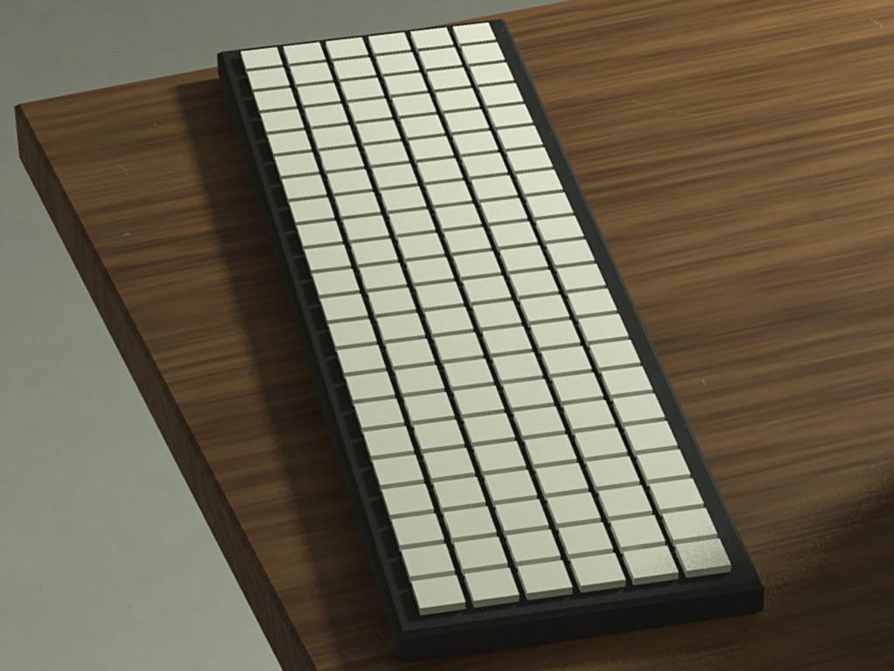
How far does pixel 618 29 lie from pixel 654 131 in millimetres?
94

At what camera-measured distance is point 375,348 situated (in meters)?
1.416

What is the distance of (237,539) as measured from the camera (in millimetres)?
1350

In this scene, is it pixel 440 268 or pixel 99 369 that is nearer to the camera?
pixel 440 268

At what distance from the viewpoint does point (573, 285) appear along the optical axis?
4.759 ft

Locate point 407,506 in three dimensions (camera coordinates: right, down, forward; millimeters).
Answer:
(-14, 61, 1328)

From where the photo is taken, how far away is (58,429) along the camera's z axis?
2.787m

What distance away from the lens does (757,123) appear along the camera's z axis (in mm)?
1589

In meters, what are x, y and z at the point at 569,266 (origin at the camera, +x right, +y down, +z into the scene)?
(0.049, -0.027, 1.465)

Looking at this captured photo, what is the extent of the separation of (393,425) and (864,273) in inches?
8.92

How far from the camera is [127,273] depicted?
59.01 inches

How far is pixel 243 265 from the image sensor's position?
4.927 feet

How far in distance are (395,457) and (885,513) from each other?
7.09 inches

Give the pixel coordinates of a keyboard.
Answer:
(477, 349)

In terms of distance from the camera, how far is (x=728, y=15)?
1.673 metres

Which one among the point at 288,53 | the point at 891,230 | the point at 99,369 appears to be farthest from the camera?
the point at 99,369

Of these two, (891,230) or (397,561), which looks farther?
(891,230)

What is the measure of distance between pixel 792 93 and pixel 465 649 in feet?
1.380
